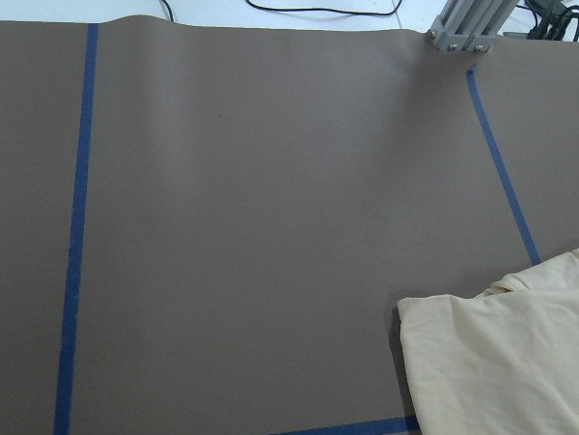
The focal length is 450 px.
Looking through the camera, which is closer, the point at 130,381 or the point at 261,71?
the point at 130,381

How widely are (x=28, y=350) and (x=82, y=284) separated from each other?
0.06 m

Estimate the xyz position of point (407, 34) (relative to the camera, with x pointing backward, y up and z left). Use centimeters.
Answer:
(-52.1, 21.1, -13.6)

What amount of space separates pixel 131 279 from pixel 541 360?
334 mm

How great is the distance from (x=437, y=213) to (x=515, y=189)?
93mm

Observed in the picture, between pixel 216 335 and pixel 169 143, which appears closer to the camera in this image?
pixel 216 335

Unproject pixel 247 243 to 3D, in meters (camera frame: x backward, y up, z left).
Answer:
(-0.377, -0.022, 0.035)

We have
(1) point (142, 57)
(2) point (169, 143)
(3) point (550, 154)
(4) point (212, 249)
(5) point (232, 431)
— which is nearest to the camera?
(5) point (232, 431)

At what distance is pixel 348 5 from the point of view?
68.5cm

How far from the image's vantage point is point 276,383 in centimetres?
33.1

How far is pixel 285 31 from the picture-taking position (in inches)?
19.41

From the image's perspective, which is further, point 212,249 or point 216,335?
point 212,249

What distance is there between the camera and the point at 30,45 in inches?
16.97

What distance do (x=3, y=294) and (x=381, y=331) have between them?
0.949 feet

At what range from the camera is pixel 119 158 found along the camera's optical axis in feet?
1.29

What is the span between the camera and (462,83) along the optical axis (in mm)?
500

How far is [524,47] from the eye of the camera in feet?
1.78

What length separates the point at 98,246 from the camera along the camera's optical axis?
35.6cm

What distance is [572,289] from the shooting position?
403mm

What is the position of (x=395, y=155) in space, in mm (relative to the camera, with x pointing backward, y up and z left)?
(-442, 61, -104)

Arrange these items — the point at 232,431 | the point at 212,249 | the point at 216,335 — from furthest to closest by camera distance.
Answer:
1. the point at 212,249
2. the point at 216,335
3. the point at 232,431

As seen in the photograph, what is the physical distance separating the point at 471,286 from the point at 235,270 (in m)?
0.20

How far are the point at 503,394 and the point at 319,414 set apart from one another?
0.478ft
